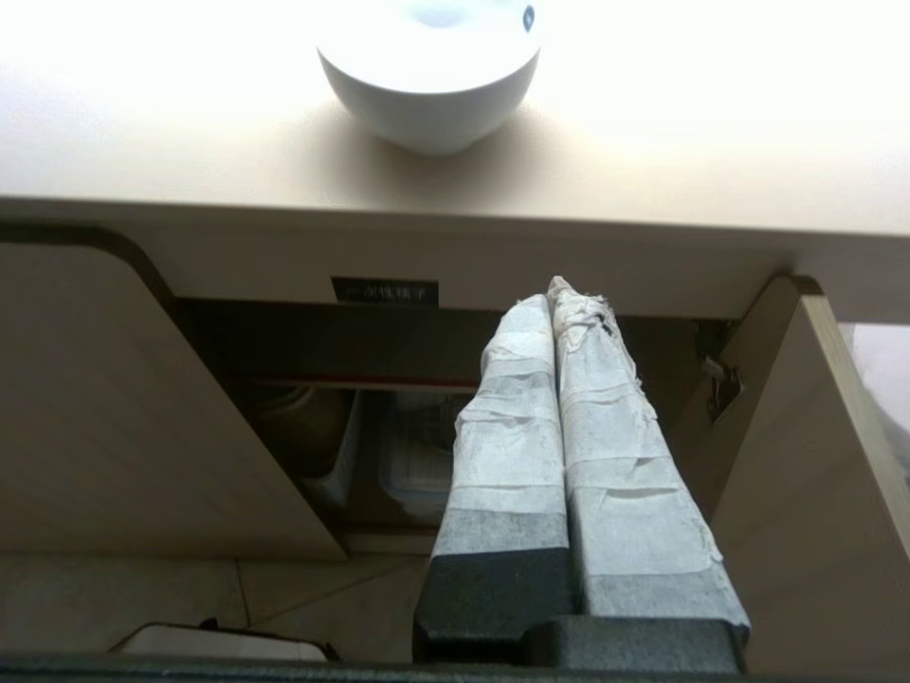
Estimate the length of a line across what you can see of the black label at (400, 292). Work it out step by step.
Physical size ≈ 7.0 cm
Opposite edges: (334, 290), (438, 294)
Size in pixels = √((438 - 334)² + (294 - 290)²) = 104 px
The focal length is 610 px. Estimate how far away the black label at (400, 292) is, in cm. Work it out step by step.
Distance from the camera = focal length · physical size / size in pixels = 610 · 7.0 / 104 = 41.1 cm
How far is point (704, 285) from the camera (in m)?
0.39
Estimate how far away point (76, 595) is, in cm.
113.1
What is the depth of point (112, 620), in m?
1.12
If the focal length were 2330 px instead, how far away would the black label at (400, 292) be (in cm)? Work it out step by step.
Distance from the camera = focal length · physical size / size in pixels = 2330 · 7.0 / 104 = 156.8 cm
